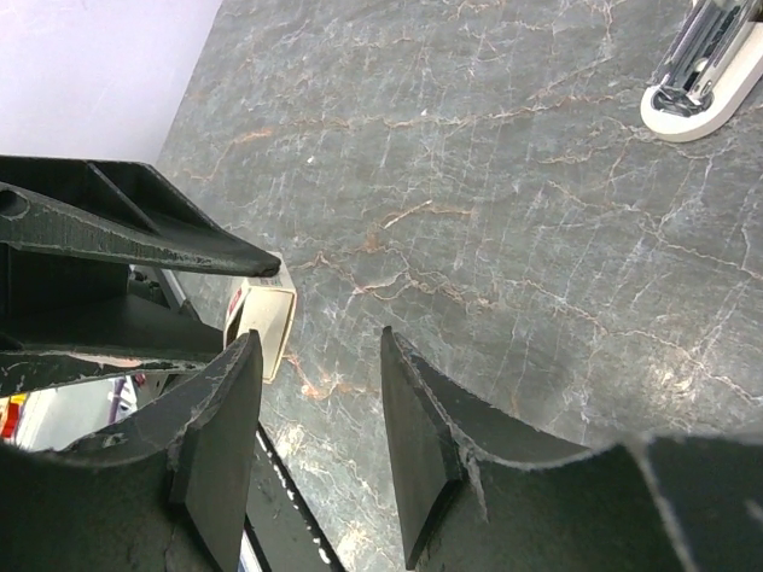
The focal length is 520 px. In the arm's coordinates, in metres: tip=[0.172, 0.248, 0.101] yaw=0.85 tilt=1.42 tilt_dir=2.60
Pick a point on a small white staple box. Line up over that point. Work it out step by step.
Small white staple box: at (262, 299)
Where the gripper would land: (504, 393)
Gap right in the image ~ -0.012 m
Gap up in the image ~ 0.014 m
Image right, in the arm's axes = (cos(yaw), sin(yaw)) = (cos(0.85), sin(0.85)) = (0.660, 0.751)
Image up, in the arm's axes = (-sin(yaw), cos(yaw)) = (-0.751, 0.660)
Move = gap right * image right + gap up * image up = -0.012 * (0.660, 0.751) + 0.014 * (-0.751, 0.660) = (-0.018, 0.000) m
Goal = tip + move = (0.172, 0.248) + (-0.018, 0.000) = (0.154, 0.248) m
Distance to move = sqrt((-0.018)**2 + 0.000**2) = 0.018 m
Lined up before moving (within 0.02 m)? 0.018 < 0.02, so yes
